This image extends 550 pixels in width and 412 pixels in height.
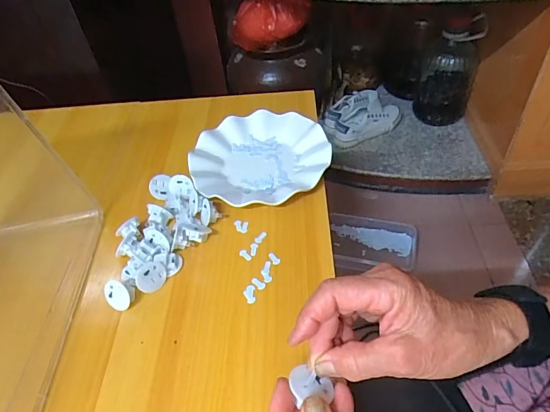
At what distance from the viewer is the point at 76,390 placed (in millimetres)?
363

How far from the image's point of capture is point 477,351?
26.4 cm

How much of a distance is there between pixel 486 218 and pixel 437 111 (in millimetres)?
367

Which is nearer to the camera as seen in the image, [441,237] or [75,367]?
[75,367]

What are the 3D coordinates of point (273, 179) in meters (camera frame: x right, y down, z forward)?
(-0.002, -0.034, 0.532)

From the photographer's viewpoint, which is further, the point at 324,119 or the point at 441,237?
the point at 324,119

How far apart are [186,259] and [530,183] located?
1.031 m

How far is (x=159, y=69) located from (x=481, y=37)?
35.92 inches

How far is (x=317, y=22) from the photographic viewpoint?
3.634 feet

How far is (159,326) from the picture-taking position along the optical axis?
40.3cm

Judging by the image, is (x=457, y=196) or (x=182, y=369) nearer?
(x=182, y=369)

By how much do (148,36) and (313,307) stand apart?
42.40 inches

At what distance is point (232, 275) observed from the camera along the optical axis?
1.452ft

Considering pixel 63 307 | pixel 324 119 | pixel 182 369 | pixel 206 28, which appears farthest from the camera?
pixel 324 119

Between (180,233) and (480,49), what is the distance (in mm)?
1035

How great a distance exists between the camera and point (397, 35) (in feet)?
4.116

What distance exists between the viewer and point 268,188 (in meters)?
0.521

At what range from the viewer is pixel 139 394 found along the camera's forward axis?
1.175 ft

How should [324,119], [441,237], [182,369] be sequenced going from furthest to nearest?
1. [324,119]
2. [441,237]
3. [182,369]

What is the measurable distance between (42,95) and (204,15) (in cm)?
58.0

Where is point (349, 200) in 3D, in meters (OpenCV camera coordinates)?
(0.229, -0.018, 1.249)

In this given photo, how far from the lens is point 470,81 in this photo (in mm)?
1193

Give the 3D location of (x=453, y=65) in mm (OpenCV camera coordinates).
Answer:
(510, -401, 1164)
